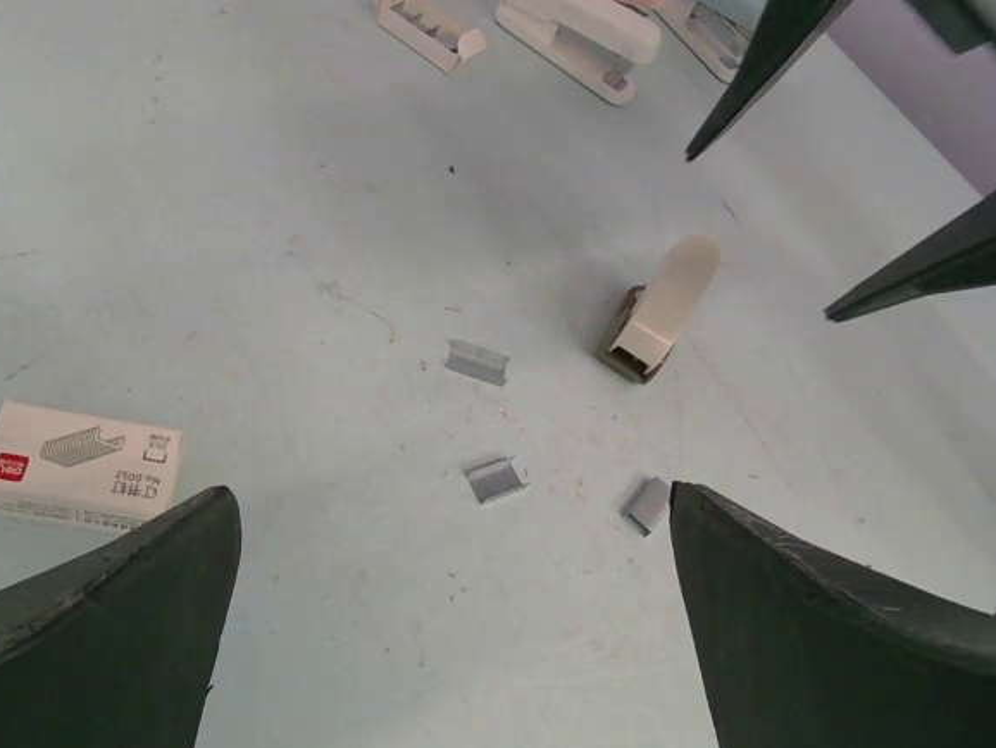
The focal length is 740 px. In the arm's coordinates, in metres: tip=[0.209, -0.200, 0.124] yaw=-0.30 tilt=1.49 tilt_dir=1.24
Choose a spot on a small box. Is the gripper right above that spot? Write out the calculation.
Small box: pixel (80, 469)
Going straight down, the gripper lands at: (327, 662)
Gap right in the image ≈ -0.085 m
Gap up in the image ≈ 0.045 m
Image right, in the arm's axes = (cos(yaw), sin(yaw)) = (cos(-0.30), sin(-0.30)) = (0.955, -0.296)
Image up, in the arm's axes = (-sin(yaw), cos(yaw)) = (0.296, 0.955)
Move = gap right × image right + gap up × image up = -0.085 × (0.955, -0.296) + 0.045 × (0.296, 0.955) = (-0.068, 0.068) m
Goal = tip + move = (0.209, -0.200) + (-0.068, 0.068) = (0.141, -0.132) m
Length of the move = √((-0.068)² + 0.068²) = 0.096 m
Lined up (within 0.02 m)? 0.096 ≥ 0.02, so no
